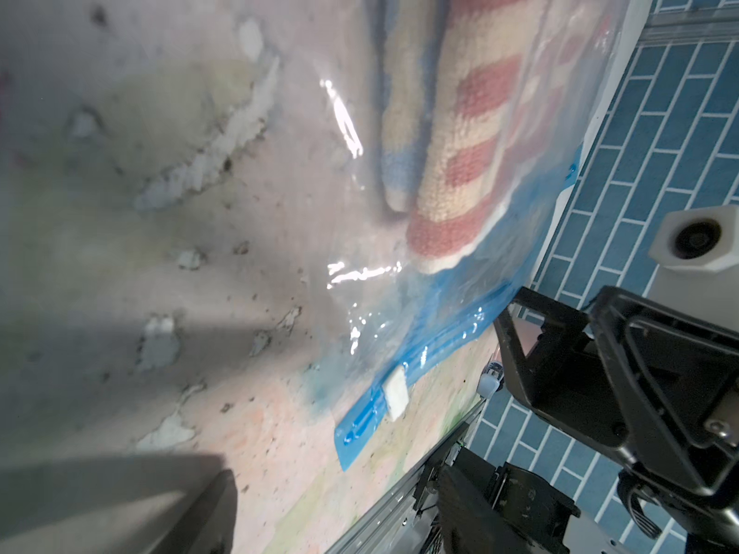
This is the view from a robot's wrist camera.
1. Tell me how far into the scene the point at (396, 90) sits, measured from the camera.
87 millimetres
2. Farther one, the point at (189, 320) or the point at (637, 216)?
The point at (637, 216)
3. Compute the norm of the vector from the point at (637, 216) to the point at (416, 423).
668 millimetres
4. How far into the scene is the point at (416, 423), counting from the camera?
270 millimetres
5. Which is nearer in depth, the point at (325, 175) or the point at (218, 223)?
The point at (218, 223)
